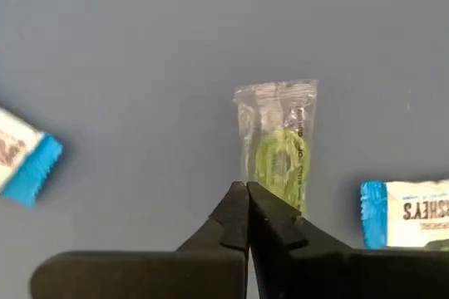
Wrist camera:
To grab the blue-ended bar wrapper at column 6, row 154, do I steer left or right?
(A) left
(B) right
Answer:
A
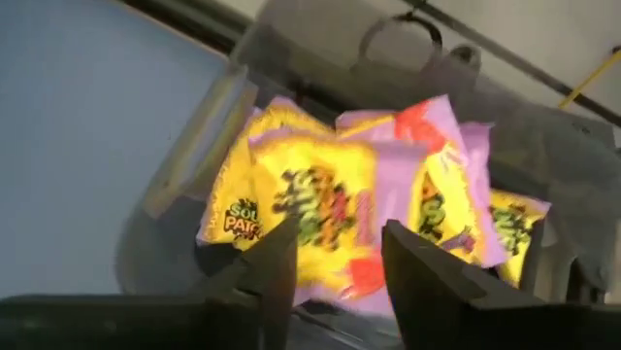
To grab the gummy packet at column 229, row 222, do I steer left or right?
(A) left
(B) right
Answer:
A
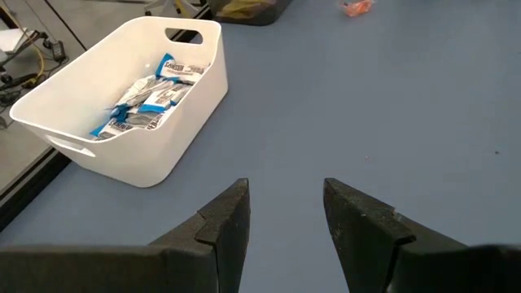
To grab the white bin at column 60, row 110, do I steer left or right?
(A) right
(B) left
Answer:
B
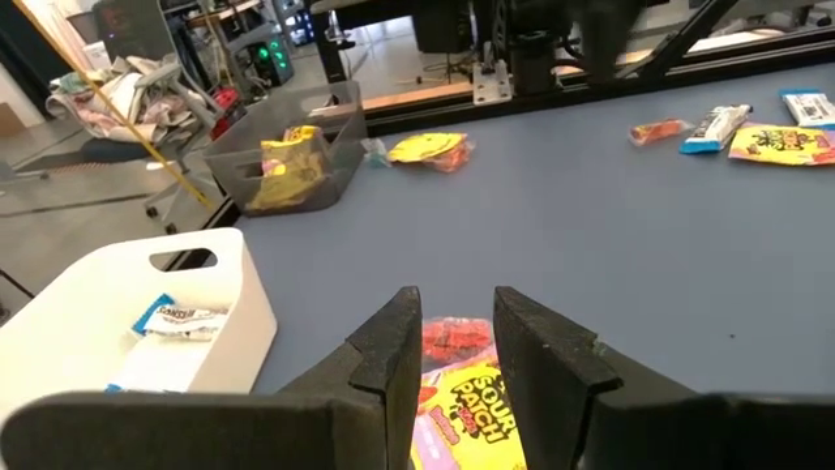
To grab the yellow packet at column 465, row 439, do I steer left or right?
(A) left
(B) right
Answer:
B
